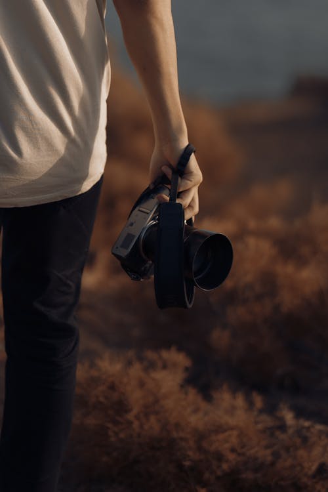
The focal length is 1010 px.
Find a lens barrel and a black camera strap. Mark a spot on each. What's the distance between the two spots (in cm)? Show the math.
Lens barrel: pixel (197, 254), depth ≈ 148.7 cm
Black camera strap: pixel (172, 247), depth ≈ 142.2 cm
Offset across the image ≈ 3.8 cm
Depth offset = 148.7 − 142.2 = 6.5 cm
Straight-line distance = √(offset across the image² + depth offset²) = √(3.8² + 6.5²) = 7.5 cm
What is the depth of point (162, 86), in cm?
142.3
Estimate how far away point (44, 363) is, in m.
1.49
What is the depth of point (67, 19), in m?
1.34
